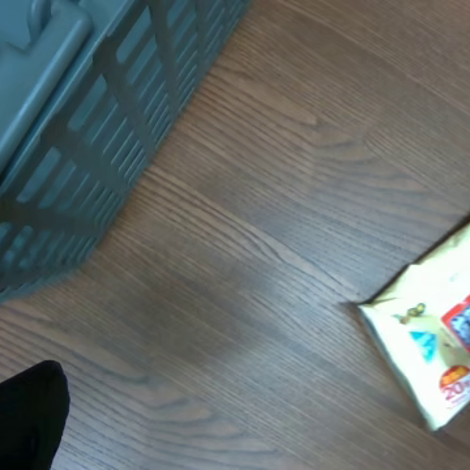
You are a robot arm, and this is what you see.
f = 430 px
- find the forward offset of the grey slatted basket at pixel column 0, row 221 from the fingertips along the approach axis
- Roughly 75 millimetres ahead of the tips.
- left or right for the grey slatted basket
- From what I can see, left.
